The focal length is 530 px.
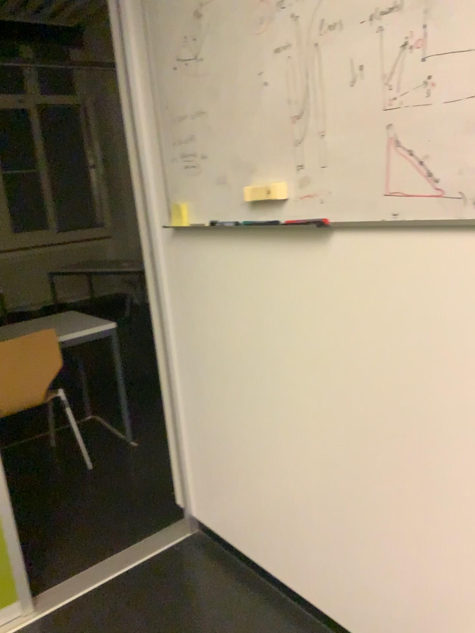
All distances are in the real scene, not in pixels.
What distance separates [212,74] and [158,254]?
2.19ft

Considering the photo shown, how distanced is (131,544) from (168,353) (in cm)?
82

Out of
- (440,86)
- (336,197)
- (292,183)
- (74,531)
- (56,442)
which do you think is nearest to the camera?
(440,86)

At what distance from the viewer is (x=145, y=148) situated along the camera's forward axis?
1.78 m

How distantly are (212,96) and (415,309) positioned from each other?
0.85 m

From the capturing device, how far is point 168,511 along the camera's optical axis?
238cm

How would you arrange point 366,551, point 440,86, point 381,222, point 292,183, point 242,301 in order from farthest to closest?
point 242,301 → point 366,551 → point 292,183 → point 381,222 → point 440,86

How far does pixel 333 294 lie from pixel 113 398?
264cm

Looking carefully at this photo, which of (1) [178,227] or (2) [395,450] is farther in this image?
(1) [178,227]

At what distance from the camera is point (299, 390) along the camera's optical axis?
1523 mm

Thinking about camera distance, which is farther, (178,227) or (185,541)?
(185,541)

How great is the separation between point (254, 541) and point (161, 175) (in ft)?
4.41

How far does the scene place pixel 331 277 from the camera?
1.34m

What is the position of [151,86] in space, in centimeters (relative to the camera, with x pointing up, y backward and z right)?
(74, -176, -28)

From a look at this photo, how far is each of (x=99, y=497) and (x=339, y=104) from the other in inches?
83.6

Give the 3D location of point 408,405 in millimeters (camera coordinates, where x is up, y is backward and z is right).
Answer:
(-224, -1238, 401)

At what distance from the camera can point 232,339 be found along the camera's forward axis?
1734 millimetres

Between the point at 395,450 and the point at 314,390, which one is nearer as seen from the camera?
the point at 395,450

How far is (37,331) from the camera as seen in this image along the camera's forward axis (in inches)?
109

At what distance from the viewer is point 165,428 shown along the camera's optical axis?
85.7 inches

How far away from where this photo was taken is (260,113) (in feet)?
4.55

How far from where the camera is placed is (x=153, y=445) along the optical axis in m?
3.01

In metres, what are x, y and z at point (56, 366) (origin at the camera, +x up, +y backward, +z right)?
(-0.29, -2.71, -0.92)
